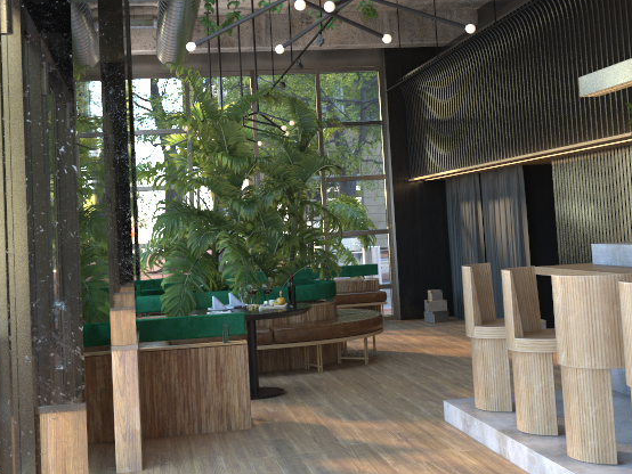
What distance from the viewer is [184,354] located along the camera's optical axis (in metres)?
7.48

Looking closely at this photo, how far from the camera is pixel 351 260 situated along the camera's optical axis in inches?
593

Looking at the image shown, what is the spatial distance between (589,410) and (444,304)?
355 inches

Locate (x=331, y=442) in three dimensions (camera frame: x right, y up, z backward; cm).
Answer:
(11, -137, -693)

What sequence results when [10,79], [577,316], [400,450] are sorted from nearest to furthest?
[10,79] < [577,316] < [400,450]

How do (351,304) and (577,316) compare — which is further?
(351,304)

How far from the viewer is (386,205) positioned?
15.1 meters

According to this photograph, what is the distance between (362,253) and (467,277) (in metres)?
8.13

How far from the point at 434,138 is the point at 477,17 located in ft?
7.03

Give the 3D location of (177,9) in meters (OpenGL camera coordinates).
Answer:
(-1.28, 2.09, -9.18)

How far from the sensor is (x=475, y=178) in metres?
13.4

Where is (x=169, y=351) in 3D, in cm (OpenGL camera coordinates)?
(-106, -83, -746)

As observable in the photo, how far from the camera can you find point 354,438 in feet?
23.1

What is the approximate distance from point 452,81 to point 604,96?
165 inches

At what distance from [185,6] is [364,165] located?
642 cm

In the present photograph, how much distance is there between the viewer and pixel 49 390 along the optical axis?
5.00ft

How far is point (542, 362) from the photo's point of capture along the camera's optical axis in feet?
19.9

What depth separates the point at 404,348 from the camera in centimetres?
1173

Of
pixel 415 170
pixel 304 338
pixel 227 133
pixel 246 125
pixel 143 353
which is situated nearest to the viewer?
pixel 143 353

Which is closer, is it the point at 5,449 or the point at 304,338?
the point at 5,449

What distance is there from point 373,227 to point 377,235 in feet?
0.43

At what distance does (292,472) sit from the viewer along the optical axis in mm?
6171

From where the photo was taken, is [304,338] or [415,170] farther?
[415,170]
